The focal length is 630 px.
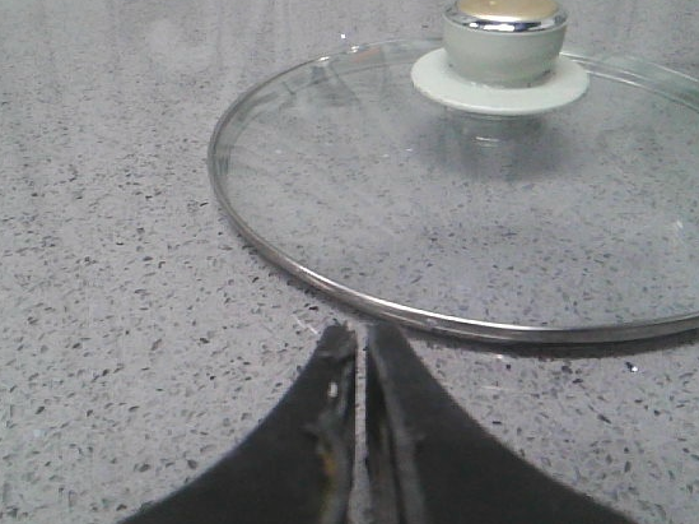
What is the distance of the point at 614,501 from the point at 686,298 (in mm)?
82

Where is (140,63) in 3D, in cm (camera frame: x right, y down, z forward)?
(-12.4, -11.8, 36.9)

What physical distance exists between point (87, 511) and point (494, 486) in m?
0.12

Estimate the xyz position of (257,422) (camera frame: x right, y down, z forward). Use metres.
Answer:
(-0.023, 0.041, 0.165)

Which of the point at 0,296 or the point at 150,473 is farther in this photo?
the point at 0,296

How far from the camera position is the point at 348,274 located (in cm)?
21.1

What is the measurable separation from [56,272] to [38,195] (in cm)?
5.5

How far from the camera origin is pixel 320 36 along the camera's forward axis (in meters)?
0.41

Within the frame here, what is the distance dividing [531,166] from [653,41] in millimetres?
193

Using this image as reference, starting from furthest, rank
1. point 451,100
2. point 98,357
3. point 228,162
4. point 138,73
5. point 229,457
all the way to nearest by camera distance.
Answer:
point 138,73 > point 228,162 > point 451,100 > point 98,357 > point 229,457

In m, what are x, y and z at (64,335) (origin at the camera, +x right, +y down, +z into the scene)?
(-0.084, 0.022, 0.190)

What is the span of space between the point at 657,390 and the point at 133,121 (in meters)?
0.25

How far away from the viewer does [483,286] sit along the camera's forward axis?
0.20m

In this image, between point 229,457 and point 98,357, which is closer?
point 229,457

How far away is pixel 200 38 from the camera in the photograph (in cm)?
40.4

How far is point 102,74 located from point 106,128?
2.89 inches

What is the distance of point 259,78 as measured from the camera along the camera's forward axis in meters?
0.35

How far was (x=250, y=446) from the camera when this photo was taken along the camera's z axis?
7.3 cm

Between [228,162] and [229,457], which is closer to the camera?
[229,457]

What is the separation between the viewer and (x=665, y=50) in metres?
0.38

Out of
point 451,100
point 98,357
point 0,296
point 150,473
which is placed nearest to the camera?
point 150,473

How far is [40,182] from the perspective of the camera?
26.0 centimetres

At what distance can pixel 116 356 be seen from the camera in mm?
183
